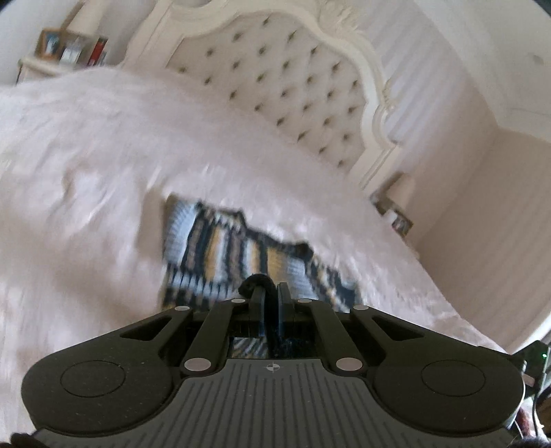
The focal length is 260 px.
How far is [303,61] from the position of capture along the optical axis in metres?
1.10

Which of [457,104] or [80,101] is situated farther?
[457,104]

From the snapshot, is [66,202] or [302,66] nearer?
[66,202]

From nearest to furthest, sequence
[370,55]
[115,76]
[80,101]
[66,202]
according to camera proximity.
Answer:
1. [66,202]
2. [80,101]
3. [115,76]
4. [370,55]

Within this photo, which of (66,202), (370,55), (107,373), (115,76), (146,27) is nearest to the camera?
(107,373)

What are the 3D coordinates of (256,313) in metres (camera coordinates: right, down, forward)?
(-0.008, 0.034, 0.098)

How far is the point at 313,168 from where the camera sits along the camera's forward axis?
1.06 metres

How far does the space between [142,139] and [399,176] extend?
153.8 centimetres

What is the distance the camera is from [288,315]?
9.8 centimetres

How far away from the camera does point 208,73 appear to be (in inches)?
42.34

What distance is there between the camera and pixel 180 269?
0.31 metres

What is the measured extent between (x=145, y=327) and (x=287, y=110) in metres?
1.32

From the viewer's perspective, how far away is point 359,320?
0.08 meters

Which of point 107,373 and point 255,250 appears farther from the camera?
point 255,250

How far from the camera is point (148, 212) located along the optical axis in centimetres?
34.7

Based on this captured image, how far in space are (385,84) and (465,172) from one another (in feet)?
3.36

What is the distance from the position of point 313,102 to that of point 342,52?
1.107ft

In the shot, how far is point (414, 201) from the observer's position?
1658 mm

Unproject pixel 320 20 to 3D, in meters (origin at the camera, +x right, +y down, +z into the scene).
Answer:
(0.231, -1.068, 0.989)

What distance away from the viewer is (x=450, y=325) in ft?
2.04

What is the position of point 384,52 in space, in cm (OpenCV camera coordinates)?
(61.7, -99.2, 110.2)

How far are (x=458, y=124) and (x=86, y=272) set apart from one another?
205.4cm

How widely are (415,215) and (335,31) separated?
137.3 cm
